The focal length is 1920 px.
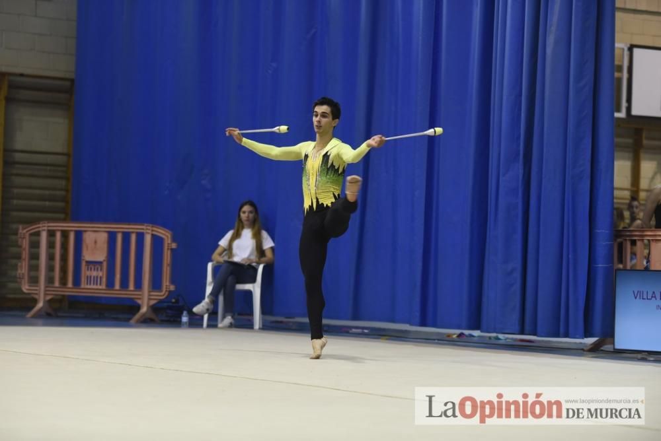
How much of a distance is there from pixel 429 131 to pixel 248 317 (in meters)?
8.07

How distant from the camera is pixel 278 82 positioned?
51.6 feet

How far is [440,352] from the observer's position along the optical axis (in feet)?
37.5

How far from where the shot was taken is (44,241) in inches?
636

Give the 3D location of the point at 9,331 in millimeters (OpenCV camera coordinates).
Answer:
(-2145, 740, 12828)

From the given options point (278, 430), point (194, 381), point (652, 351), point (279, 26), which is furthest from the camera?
point (279, 26)

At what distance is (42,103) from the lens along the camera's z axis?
742 inches

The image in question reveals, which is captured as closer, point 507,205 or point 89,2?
point 507,205

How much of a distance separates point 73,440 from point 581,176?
7553 mm

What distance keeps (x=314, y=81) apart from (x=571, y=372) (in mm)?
6381

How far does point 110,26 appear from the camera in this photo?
1806 cm

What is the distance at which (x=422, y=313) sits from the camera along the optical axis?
1355 cm

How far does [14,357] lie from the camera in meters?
9.36

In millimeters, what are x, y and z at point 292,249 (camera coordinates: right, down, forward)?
(-303, 234, 15289)

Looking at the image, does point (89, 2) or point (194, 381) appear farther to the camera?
point (89, 2)

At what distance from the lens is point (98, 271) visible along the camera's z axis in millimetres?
16172

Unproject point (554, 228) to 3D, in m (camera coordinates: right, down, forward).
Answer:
(1.44, 0.05, 12.35)

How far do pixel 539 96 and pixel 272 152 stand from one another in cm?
226

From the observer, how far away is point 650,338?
1131cm

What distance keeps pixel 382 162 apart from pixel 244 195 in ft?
7.84

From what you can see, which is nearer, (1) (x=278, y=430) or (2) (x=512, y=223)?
(1) (x=278, y=430)

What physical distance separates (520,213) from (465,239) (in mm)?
636

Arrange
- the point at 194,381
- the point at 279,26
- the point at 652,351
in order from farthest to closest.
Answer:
the point at 279,26
the point at 652,351
the point at 194,381
